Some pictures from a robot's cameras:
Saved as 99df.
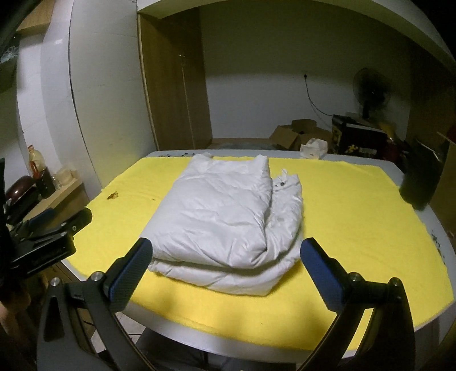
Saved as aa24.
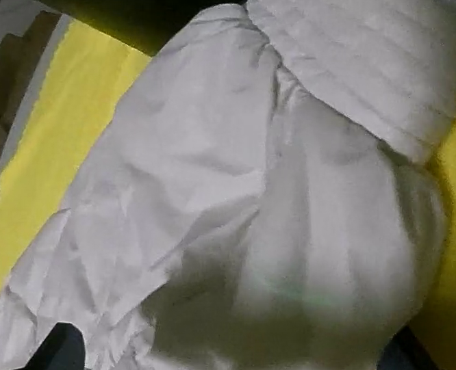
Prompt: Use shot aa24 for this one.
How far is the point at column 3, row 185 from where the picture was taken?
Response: About 16.8 in

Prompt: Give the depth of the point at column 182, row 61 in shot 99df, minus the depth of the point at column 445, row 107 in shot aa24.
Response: 40.4 in

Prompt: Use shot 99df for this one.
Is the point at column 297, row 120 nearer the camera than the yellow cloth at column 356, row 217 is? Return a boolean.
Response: False

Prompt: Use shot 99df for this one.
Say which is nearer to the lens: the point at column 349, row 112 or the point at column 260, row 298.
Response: The point at column 260, row 298

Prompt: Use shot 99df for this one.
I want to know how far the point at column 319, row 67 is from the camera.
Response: About 48.3 in

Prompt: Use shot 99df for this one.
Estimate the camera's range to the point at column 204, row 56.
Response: About 56.5 in

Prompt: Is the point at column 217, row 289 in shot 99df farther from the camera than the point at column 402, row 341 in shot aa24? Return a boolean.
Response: True

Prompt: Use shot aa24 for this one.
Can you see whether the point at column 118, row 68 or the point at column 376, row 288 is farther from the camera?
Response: The point at column 118, row 68

